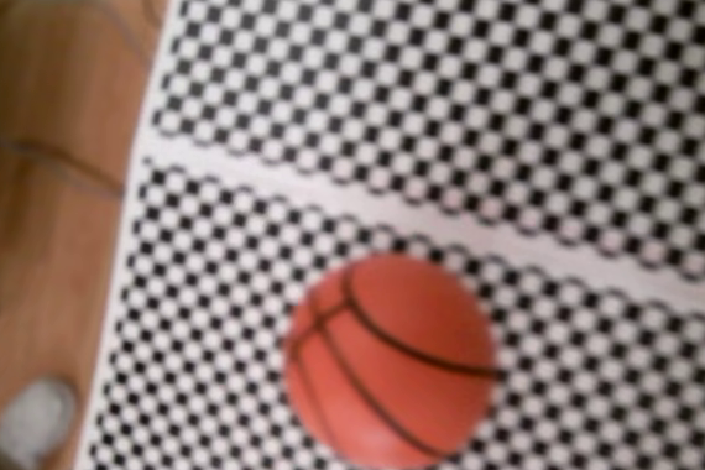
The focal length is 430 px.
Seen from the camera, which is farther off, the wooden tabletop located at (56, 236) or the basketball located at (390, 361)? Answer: wooden tabletop
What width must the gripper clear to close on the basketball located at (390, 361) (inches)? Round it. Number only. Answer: 2
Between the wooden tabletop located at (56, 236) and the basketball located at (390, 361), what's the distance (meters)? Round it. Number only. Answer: 1.09
